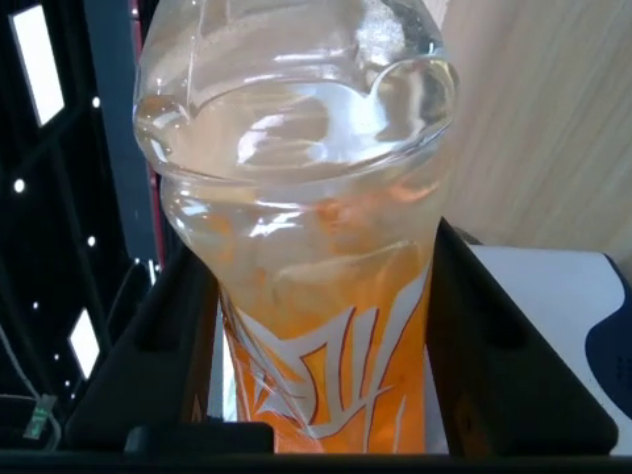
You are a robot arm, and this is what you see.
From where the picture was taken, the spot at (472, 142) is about 335 mm away.
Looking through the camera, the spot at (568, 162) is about 225 mm away.
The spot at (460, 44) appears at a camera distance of 366 mm.
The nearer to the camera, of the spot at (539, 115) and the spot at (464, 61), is the spot at (539, 115).
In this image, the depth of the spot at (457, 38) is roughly 373 mm.
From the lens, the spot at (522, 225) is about 263 mm away.
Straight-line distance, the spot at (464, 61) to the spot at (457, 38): 25 mm.
